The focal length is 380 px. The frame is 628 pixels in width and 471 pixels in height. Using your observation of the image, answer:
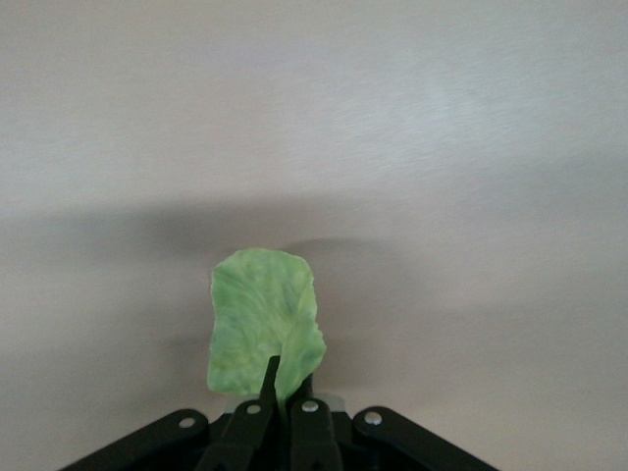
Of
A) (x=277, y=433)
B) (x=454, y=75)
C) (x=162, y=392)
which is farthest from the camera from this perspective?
(x=162, y=392)

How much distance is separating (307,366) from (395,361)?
0.082m

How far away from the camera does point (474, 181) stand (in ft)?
0.609

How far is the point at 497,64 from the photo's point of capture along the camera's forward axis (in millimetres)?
176

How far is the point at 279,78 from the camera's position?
0.178 m

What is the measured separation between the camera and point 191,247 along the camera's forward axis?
0.193 meters

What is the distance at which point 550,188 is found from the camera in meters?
0.186

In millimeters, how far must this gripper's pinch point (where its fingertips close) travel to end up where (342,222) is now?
76

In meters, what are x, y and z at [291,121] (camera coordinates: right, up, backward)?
(-0.012, 0.056, -0.182)

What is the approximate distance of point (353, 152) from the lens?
18.4cm

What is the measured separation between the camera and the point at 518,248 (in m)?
0.191

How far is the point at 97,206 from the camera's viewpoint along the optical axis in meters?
0.190

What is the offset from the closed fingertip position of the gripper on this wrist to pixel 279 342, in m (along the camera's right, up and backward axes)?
(-0.003, 0.019, 0.018)

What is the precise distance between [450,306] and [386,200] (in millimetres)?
65

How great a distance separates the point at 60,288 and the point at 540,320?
252 millimetres

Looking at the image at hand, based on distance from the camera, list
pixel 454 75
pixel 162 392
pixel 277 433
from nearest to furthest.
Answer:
pixel 277 433
pixel 454 75
pixel 162 392

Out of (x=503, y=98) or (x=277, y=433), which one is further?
(x=503, y=98)

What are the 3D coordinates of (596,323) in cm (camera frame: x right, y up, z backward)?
(14.7, -4.5, -19.8)

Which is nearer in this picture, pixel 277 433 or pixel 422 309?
pixel 277 433

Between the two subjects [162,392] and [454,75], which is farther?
[162,392]

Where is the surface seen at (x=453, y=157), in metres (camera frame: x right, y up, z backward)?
(0.067, 0.039, -0.184)

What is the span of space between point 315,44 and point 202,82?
5.6 cm

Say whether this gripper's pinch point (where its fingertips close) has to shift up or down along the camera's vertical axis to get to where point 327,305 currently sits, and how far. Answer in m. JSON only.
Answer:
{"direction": "up", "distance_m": 0.024}

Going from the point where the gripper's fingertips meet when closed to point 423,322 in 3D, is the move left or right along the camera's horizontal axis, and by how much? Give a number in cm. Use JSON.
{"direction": "right", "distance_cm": 6.7}

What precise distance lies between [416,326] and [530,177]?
9.4 cm

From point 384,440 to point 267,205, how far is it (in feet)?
0.395

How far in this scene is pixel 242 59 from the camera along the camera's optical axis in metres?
0.177
